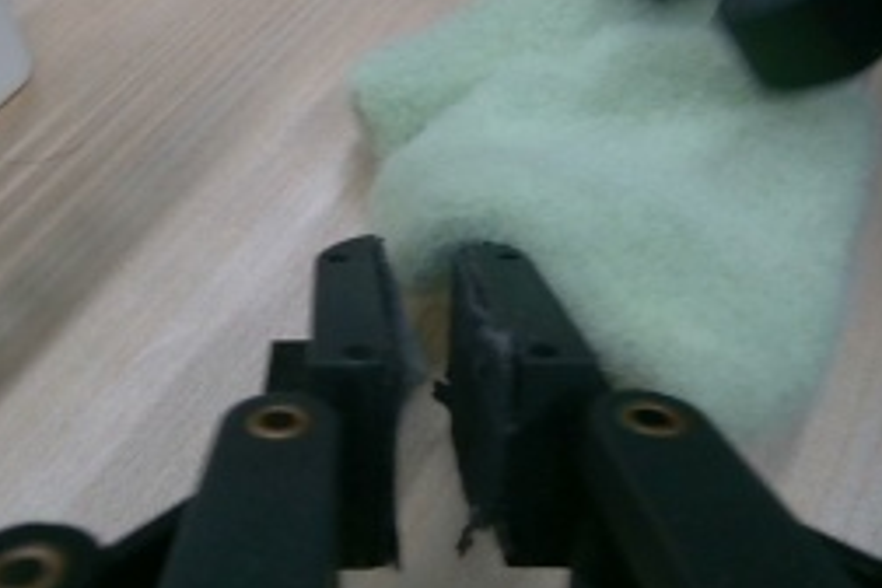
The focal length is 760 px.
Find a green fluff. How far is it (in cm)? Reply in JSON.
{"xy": [582, 134], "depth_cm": 10.2}
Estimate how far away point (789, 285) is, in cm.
9.2
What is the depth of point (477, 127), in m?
0.10
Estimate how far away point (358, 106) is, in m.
0.14
